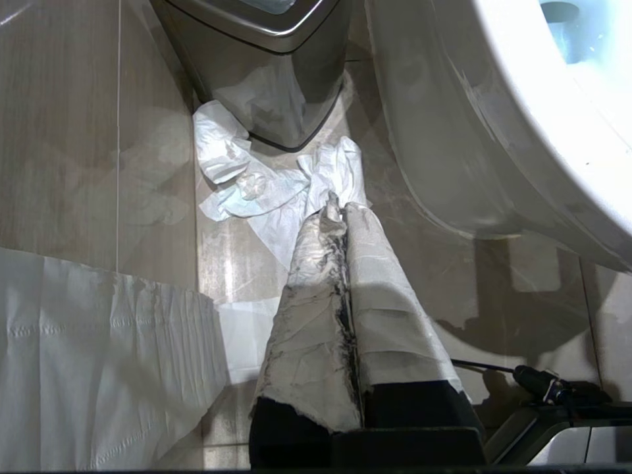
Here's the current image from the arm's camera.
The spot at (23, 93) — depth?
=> 25.5 cm
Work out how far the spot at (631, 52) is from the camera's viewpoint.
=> 45.4 cm
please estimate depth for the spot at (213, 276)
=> 63.5 cm
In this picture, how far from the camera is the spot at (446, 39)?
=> 28.6 cm
